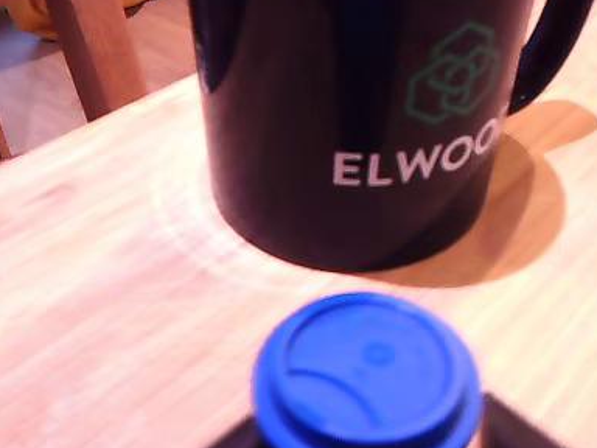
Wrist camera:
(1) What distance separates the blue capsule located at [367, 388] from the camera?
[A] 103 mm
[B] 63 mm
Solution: [A] 103 mm
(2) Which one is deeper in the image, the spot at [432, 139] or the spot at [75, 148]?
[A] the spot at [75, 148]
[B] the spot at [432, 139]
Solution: [A] the spot at [75, 148]
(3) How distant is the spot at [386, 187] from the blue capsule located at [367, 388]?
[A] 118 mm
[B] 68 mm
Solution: [B] 68 mm
